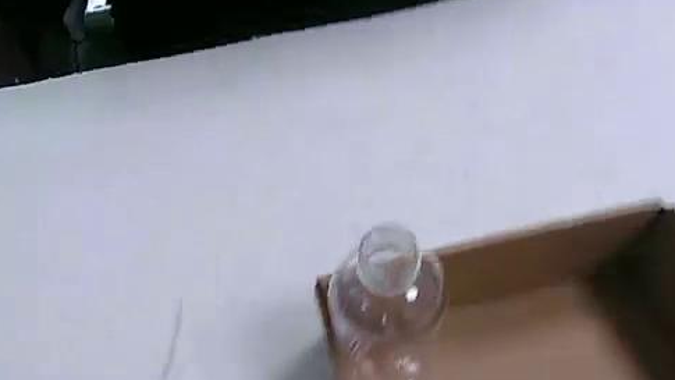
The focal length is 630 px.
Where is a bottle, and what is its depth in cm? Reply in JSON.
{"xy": [387, 301], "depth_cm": 20.4}
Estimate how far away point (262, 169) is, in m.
0.347
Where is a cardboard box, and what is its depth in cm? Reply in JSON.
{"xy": [572, 312], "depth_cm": 29.4}
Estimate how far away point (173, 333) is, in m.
0.299
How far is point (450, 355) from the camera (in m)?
0.282
